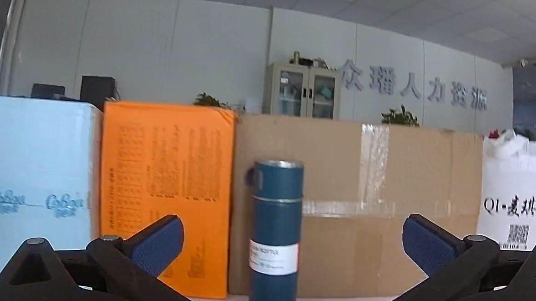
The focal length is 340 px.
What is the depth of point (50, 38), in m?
3.389
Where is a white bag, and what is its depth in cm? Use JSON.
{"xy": [524, 175], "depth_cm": 54.1}
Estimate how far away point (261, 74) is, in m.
4.159
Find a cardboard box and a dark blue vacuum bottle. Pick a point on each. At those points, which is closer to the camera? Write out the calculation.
Cardboard box: pixel (366, 175), depth ~ 50.3 cm
Dark blue vacuum bottle: pixel (278, 179), depth ~ 41.0 cm
Depths: 41.0 < 50.3
Answer: dark blue vacuum bottle
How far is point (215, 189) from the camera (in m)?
0.473
